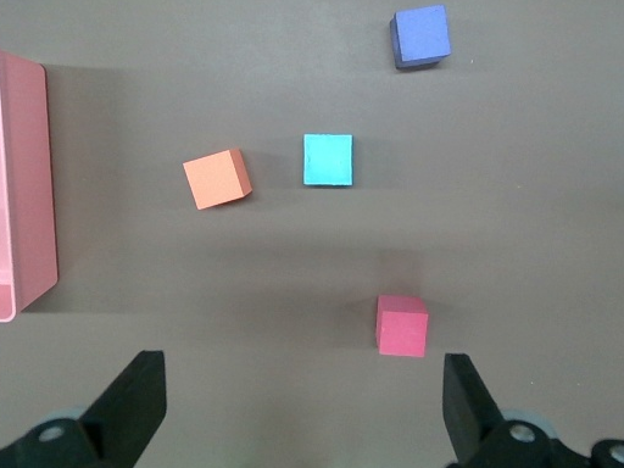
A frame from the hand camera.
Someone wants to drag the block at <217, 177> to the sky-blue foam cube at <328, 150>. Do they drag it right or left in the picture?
right
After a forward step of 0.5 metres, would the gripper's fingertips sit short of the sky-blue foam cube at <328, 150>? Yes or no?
no
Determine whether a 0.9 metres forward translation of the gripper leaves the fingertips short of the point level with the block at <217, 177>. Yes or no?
no
